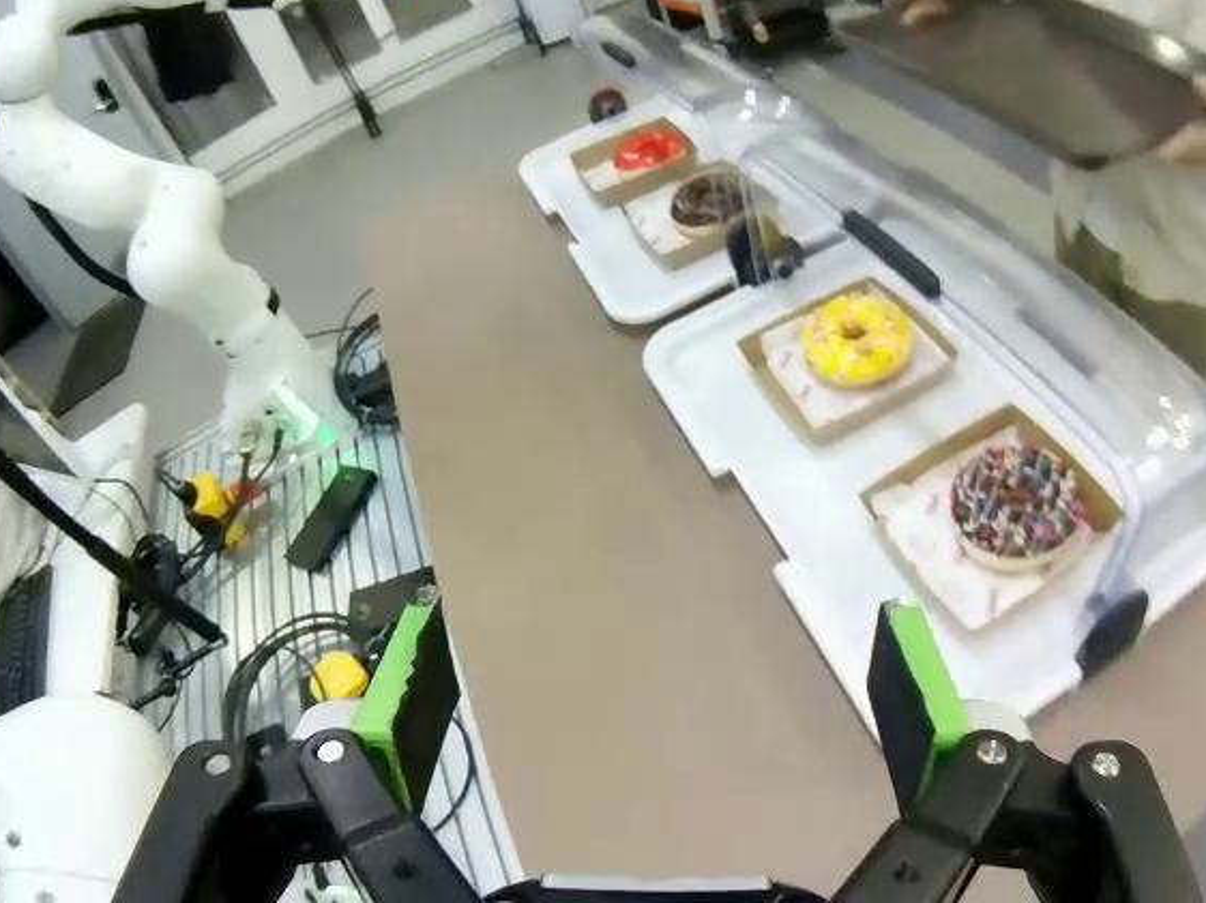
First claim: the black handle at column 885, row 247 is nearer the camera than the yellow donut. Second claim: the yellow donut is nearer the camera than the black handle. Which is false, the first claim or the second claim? the second claim
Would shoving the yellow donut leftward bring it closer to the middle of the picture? yes
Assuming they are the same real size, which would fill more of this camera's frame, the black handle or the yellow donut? the black handle
